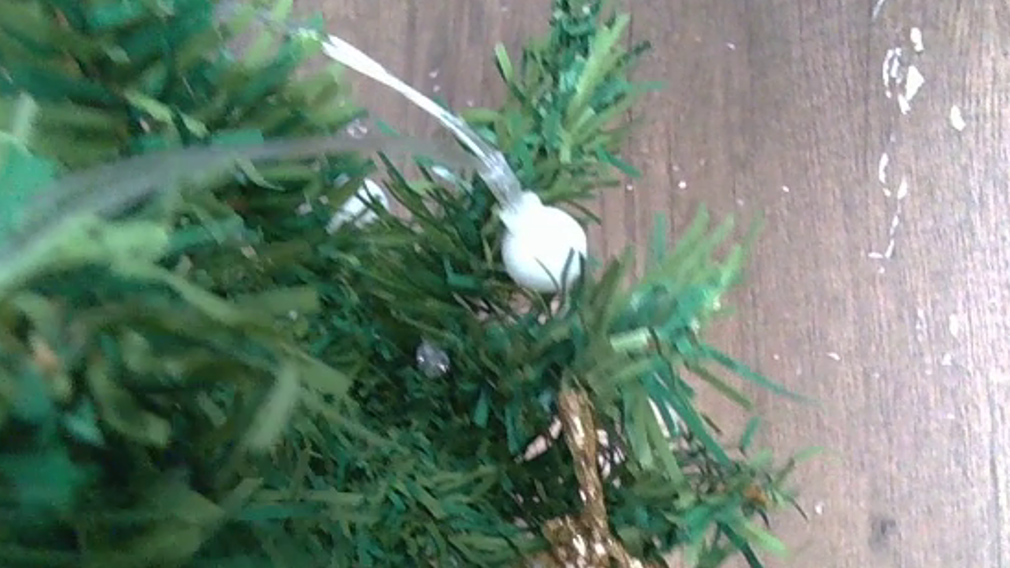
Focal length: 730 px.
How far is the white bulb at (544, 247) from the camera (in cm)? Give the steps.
True size ≈ 1.6 cm
Edge pixels: (543, 203), (546, 291)
Apparent size = √((546 - 543)² + (291 - 203)²) = 88 px
Depth = focal length × true size / apparent size = 730 × 1.6 / 88 = 13.3 cm
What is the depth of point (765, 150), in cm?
34.4
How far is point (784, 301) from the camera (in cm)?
33.9
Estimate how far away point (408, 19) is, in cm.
41.6
